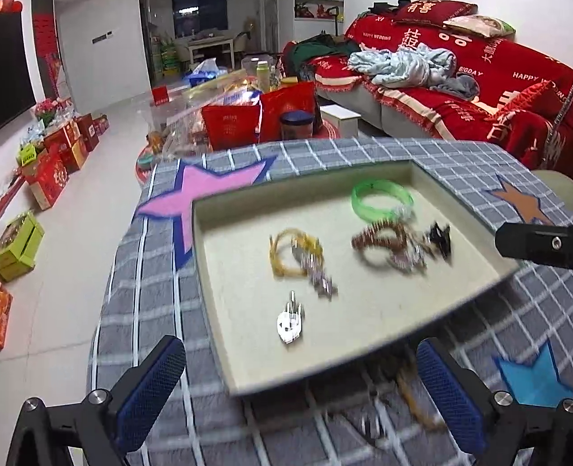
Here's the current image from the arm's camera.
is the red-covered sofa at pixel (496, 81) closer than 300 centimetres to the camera Yes
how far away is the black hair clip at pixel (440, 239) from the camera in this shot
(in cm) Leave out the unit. 25.1
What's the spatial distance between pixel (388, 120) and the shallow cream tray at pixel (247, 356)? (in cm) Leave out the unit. 159.1
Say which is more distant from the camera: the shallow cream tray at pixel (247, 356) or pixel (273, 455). shallow cream tray at pixel (247, 356)
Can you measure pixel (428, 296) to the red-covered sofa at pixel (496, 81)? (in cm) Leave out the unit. 172.4
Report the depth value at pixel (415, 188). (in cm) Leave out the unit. 34.7
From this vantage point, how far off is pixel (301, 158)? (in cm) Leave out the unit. 41.8
